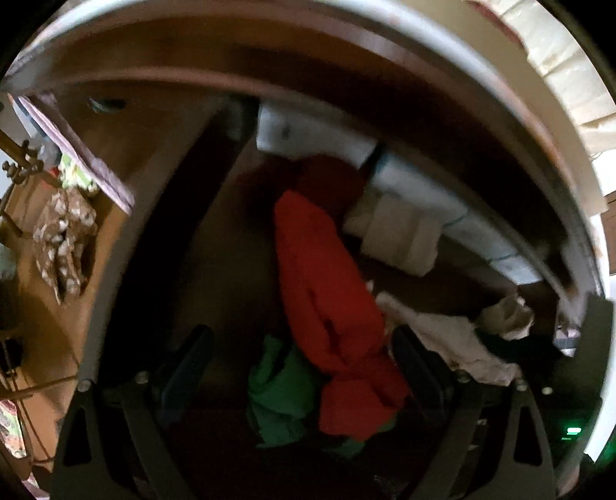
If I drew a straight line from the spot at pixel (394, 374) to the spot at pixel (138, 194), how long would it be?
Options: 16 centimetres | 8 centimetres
16 centimetres
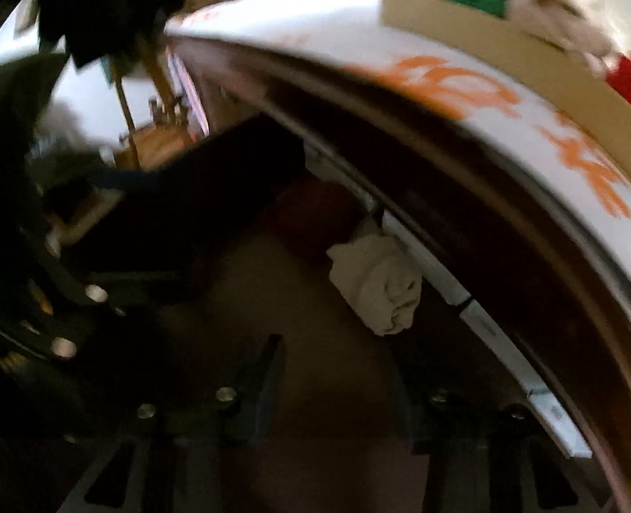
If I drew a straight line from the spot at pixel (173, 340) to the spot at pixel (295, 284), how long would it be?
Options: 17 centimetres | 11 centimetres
11 centimetres
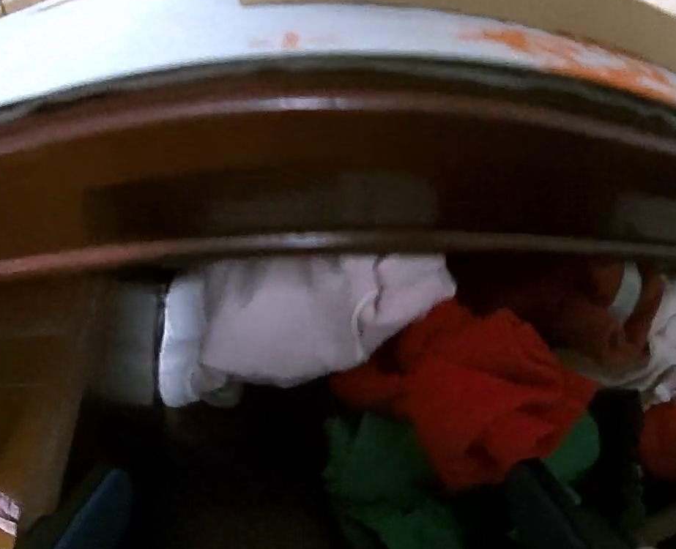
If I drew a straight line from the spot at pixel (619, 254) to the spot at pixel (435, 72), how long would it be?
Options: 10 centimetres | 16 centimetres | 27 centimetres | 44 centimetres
10 centimetres
